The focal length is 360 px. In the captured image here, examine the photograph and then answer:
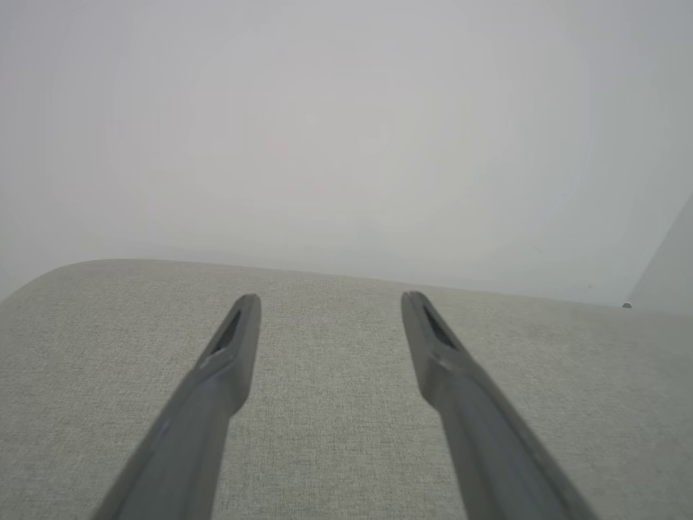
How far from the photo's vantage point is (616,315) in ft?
1.502

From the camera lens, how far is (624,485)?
0.243 m

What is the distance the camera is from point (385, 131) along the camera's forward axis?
51.8cm

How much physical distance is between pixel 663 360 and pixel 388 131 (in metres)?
0.425

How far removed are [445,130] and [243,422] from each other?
469 millimetres

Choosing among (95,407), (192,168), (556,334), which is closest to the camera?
(95,407)

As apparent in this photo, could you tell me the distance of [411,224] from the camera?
59.9 cm

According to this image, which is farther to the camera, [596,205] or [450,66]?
[596,205]

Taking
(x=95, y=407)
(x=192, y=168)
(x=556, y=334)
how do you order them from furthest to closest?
(x=192, y=168), (x=556, y=334), (x=95, y=407)

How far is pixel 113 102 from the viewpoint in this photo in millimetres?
450

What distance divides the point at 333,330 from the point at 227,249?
307 mm

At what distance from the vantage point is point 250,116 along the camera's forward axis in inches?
19.03

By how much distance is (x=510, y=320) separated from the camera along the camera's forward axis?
403 mm

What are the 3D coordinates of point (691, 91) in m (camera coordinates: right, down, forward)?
(0.534, -0.260, 0.534)

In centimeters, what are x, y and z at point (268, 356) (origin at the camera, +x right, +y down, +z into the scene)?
(-6.7, 8.1, 30.3)

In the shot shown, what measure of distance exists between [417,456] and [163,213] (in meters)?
0.485

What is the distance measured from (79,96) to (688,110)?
2.955 ft

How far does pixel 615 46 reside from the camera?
0.489m

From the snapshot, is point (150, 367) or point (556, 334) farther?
point (556, 334)

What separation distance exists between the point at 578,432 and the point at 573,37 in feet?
1.645

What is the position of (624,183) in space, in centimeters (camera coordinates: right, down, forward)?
(47.3, -13.0, 60.8)

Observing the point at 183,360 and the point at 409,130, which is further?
the point at 409,130

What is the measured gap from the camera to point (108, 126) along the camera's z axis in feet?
1.522
